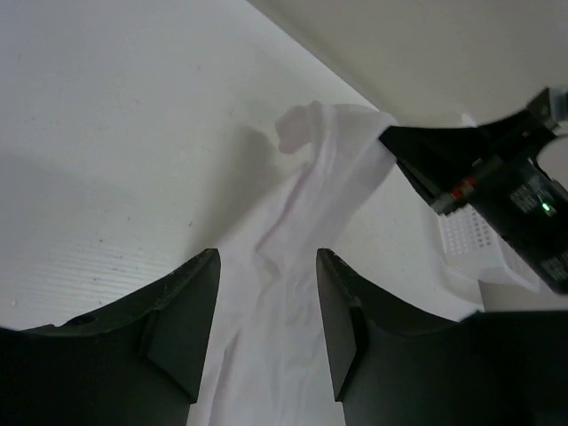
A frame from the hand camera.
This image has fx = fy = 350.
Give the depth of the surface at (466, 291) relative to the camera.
27.5 inches.
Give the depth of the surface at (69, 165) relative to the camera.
10.2 inches.
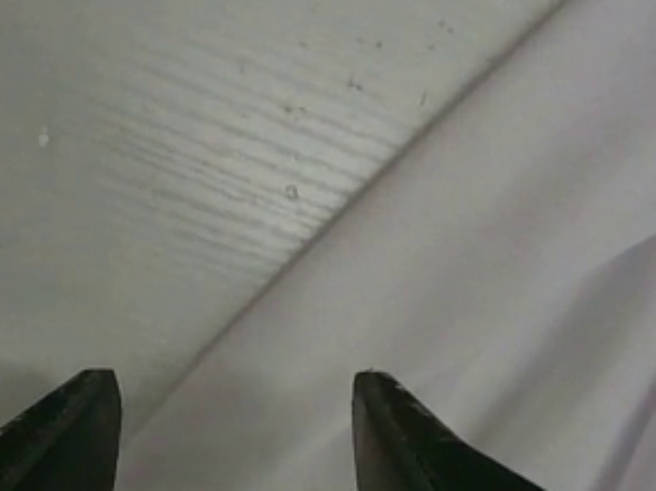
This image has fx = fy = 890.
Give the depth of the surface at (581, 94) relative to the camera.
8.2 inches.
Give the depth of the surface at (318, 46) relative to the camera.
7.3 inches.
